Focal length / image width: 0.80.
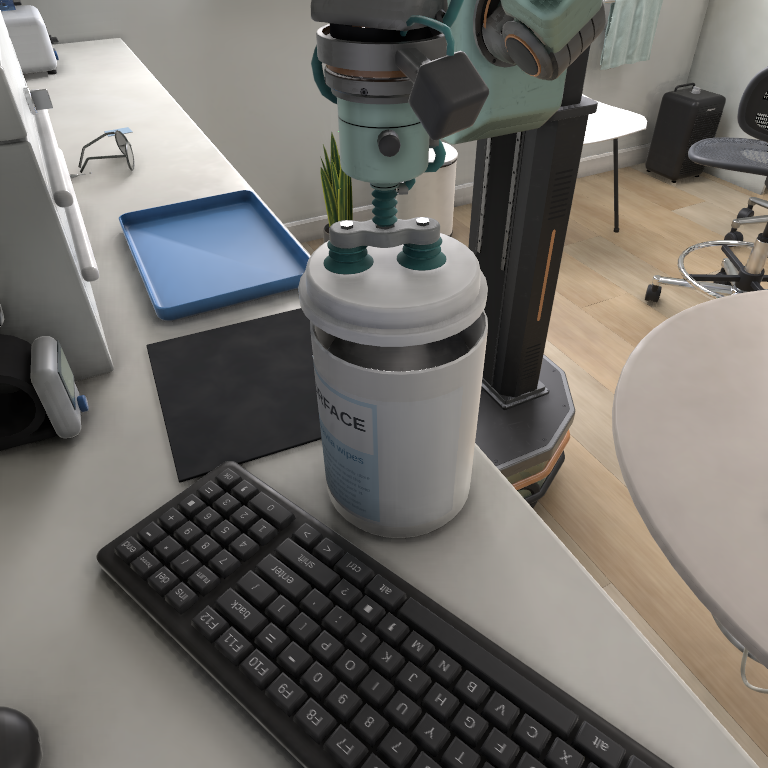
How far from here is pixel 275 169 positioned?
2.46 meters

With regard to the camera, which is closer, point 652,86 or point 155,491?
point 155,491

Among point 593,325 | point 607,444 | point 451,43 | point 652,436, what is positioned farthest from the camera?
point 593,325

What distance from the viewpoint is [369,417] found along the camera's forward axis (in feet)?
1.31

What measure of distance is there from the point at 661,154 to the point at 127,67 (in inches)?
100.78

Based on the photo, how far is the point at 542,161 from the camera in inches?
43.87

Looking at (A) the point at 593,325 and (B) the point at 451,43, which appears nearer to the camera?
(B) the point at 451,43

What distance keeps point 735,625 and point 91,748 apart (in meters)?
0.41

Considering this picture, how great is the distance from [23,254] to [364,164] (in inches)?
14.31

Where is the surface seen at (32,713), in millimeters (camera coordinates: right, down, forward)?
(-218, 204, 384)

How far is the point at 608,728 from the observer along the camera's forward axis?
1.193ft

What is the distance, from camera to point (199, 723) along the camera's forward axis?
1.241ft

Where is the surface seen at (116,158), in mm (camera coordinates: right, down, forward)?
(-488, -411, 1132)

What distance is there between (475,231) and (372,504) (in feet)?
3.34

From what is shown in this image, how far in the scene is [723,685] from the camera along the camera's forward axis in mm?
1212

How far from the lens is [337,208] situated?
2.42 metres

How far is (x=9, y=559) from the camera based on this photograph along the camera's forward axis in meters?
0.47

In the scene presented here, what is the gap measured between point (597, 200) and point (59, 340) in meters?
2.85

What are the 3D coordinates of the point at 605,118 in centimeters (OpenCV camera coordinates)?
(88.6, -106.2, 248.2)

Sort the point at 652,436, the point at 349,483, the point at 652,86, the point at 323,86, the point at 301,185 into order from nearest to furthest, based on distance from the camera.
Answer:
the point at 323,86
the point at 349,483
the point at 652,436
the point at 301,185
the point at 652,86

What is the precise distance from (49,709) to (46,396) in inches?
9.92

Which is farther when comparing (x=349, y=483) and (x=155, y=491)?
(x=155, y=491)

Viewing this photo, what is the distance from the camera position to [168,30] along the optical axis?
79.75 inches
